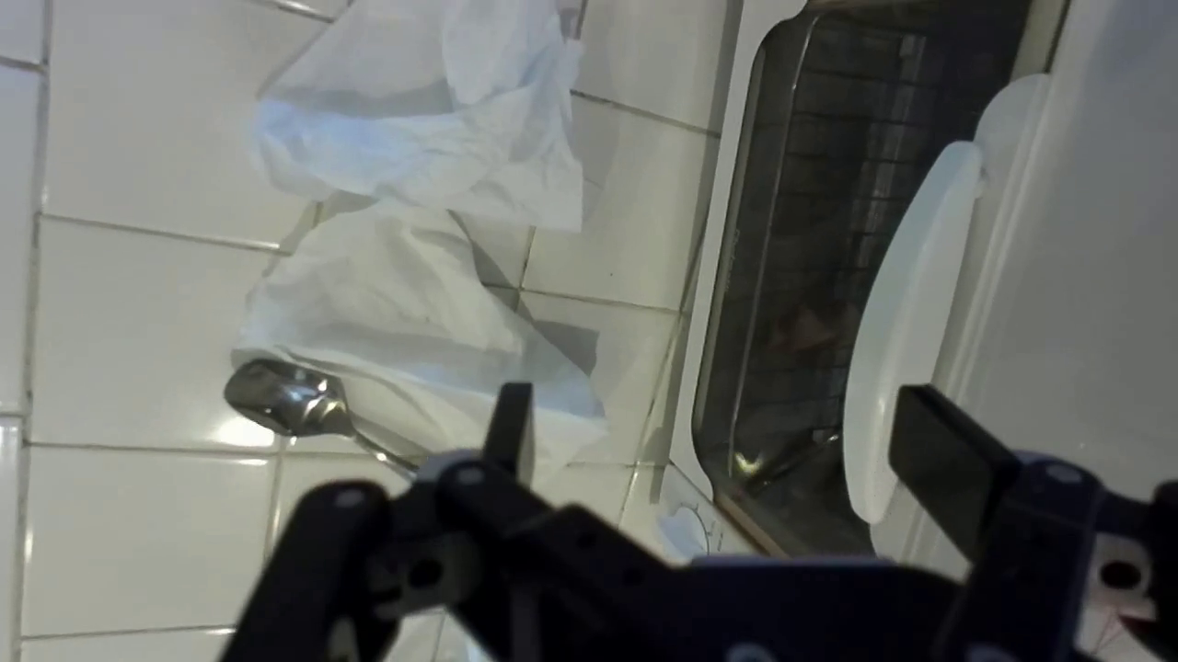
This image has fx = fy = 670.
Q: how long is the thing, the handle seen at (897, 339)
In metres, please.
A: approx. 0.140 m
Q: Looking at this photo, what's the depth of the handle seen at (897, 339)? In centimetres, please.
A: approx. 23.0 cm
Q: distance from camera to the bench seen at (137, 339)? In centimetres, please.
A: approx. 32.6 cm
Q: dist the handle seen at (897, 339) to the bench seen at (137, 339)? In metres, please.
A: approx. 0.337 m
